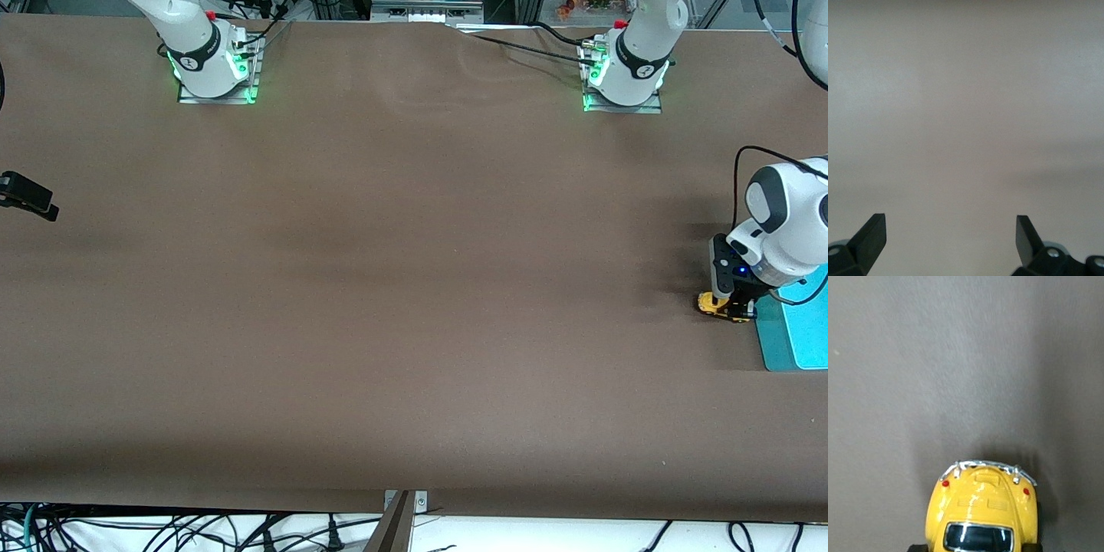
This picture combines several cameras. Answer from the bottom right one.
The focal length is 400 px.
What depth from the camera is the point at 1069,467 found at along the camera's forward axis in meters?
0.175

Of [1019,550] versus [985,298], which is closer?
[1019,550]

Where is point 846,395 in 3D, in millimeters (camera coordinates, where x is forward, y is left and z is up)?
(186, 54, 8)

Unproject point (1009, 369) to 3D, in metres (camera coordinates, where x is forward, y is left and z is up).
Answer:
(0.172, -0.019, 0.020)

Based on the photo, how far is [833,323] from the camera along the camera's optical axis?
0.597 feet

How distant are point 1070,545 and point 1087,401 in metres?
0.068

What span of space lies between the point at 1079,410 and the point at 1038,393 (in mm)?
19

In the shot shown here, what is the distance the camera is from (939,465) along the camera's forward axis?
0.606 ft

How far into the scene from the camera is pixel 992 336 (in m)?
0.171

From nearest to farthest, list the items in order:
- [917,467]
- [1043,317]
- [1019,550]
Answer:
1. [1019,550]
2. [1043,317]
3. [917,467]

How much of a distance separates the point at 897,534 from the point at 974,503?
0.063 meters

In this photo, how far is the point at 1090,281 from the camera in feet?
0.528

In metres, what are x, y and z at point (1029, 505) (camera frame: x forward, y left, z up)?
(0.154, -0.025, -0.036)

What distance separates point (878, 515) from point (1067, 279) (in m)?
0.138

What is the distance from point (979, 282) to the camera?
0.553ft

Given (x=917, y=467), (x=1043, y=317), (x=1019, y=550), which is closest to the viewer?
(x=1019, y=550)

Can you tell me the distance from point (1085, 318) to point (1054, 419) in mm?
46

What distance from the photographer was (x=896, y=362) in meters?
0.180

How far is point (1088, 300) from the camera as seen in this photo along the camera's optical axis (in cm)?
16.2

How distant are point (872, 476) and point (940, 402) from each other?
0.049m

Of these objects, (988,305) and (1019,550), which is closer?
(1019,550)

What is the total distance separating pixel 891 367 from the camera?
0.181m

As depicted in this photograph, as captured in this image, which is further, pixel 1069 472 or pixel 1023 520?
pixel 1069 472
